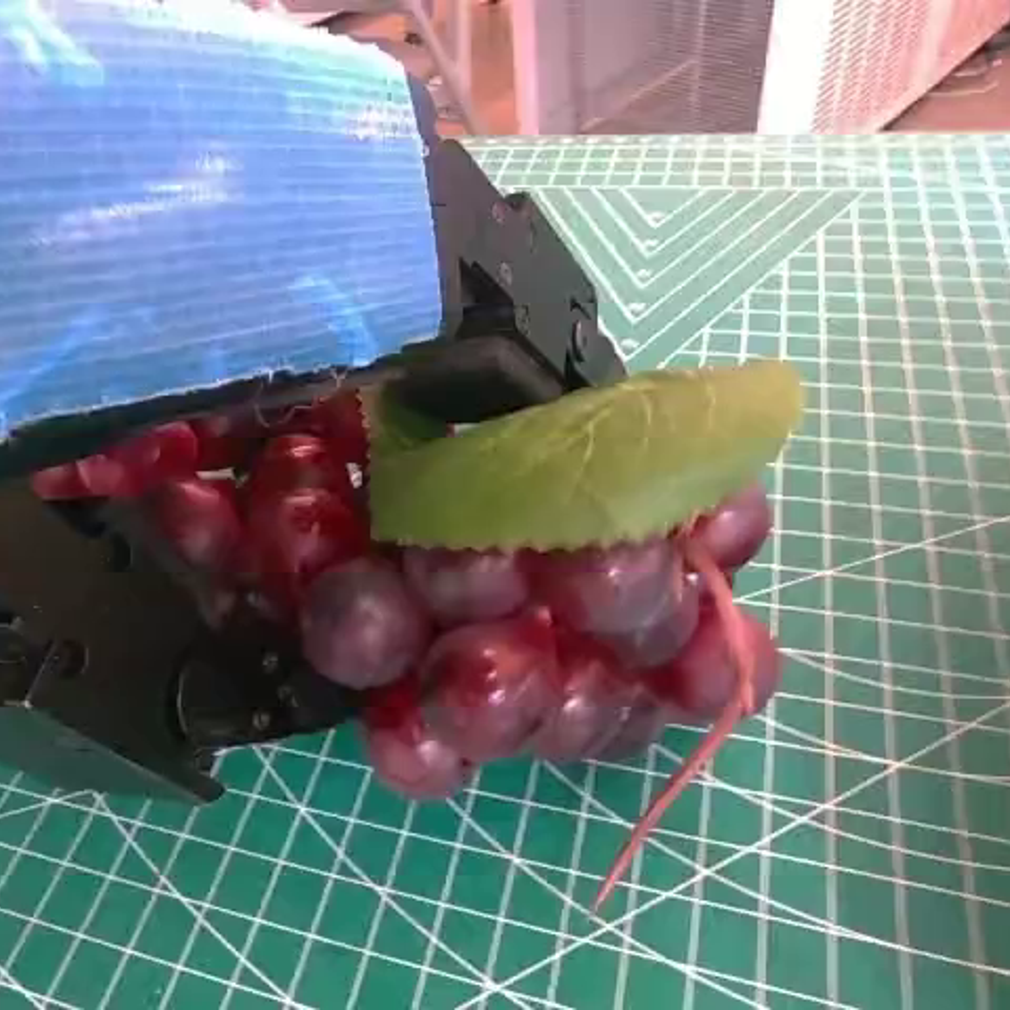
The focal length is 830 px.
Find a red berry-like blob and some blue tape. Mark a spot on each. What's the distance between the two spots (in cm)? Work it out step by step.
Red berry-like blob: pixel (468, 588), depth ≈ 10.5 cm
Blue tape: pixel (173, 194), depth ≈ 5.6 cm
Gap in the image plane ≈ 3.8 cm
Depth gap = 10.5 - 5.6 = 4.9 cm
Total distance = √(gap in the image plane² + depth gap²) = √(3.8² + 4.9²) = 6.2 cm
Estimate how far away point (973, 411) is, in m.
0.185
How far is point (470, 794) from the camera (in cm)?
14.0
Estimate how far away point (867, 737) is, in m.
0.137
